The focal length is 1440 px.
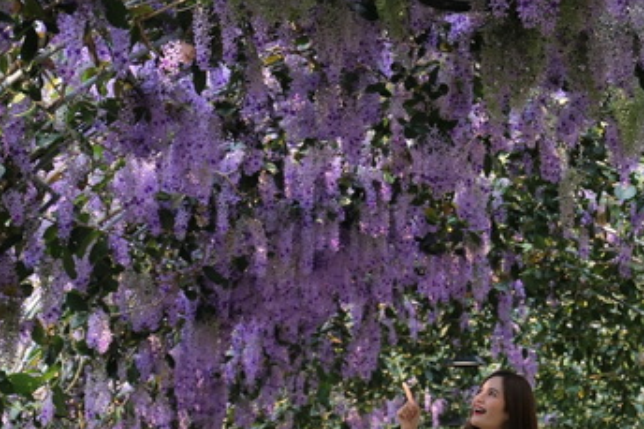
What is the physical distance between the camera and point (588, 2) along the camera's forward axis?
11.6ft

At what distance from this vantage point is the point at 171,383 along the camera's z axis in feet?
22.7

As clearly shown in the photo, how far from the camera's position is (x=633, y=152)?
4.10 meters

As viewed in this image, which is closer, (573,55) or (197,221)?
(573,55)

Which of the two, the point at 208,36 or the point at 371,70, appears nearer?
the point at 208,36

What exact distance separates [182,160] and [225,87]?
0.43 meters

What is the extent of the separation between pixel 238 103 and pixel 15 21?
1851mm

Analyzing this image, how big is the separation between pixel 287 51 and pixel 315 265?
77.5 inches

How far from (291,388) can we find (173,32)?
190 inches

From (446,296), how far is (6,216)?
138 inches

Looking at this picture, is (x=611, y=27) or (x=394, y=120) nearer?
(x=611, y=27)

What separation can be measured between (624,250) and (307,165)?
81.6 inches

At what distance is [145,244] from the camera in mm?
6007

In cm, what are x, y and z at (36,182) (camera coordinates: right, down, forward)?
(-87, -10, 454)

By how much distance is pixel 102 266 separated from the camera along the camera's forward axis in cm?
523

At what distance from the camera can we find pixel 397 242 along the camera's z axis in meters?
6.80

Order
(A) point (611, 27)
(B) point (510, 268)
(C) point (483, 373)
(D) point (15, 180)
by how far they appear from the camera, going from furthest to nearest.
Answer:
(C) point (483, 373), (B) point (510, 268), (D) point (15, 180), (A) point (611, 27)

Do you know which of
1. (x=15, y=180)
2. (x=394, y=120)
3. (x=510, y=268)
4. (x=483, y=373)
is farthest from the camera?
(x=483, y=373)

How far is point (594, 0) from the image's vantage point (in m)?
3.54

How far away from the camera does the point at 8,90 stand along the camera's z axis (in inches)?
174

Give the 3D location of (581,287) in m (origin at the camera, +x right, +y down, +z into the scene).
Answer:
(1.48, 0.42, 8.14)

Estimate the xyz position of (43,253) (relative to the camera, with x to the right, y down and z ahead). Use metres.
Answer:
(-0.92, 0.13, 4.90)

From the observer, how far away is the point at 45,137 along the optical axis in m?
4.46
